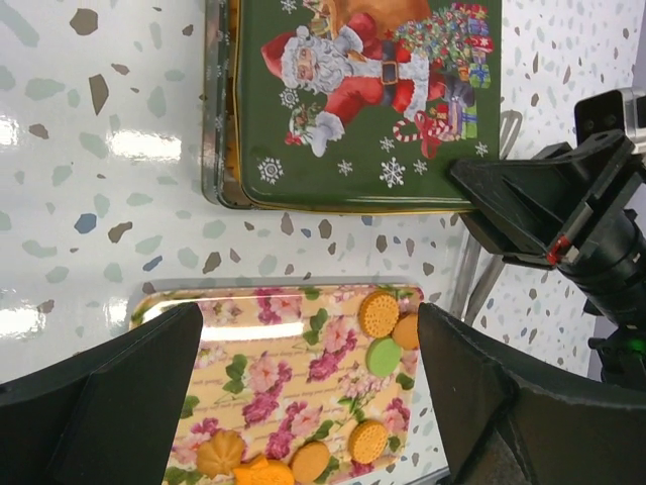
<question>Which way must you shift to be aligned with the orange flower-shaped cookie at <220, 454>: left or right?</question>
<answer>Left.</answer>
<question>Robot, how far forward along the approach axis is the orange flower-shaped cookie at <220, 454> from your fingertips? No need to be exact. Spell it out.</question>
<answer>One centimetre.</answer>
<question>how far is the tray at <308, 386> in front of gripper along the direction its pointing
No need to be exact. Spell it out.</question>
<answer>Seven centimetres.</answer>
